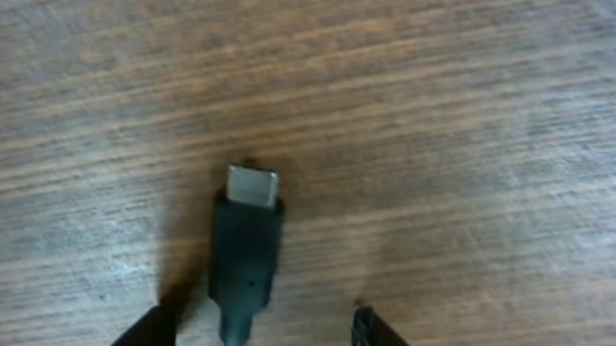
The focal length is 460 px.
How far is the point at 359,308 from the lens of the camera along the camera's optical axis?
95 mm

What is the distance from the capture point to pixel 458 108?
7.6 centimetres

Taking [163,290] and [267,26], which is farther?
[163,290]

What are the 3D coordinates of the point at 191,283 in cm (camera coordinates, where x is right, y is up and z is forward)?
(-2.4, -2.2, 9.1)

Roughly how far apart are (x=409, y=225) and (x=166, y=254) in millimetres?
47

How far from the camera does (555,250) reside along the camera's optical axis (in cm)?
9.2

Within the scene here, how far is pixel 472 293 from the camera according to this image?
97 millimetres

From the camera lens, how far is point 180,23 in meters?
0.066

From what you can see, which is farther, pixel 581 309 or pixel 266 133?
pixel 581 309

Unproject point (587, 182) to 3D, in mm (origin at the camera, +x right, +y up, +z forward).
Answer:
(49, -2, 85)

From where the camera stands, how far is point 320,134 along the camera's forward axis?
0.077 m

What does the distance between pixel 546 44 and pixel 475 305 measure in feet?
0.177

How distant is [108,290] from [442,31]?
0.079 metres

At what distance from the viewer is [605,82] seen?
0.249 ft

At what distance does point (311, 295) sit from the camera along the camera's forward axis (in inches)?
3.74

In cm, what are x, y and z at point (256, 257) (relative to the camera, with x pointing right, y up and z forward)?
(-1.0, -1.6, 8.4)

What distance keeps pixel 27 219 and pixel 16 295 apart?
0.021 m

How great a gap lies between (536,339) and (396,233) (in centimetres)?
4.4

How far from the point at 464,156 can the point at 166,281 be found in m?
0.061

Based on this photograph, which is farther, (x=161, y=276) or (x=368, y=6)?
(x=161, y=276)

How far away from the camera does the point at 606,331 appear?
104 mm
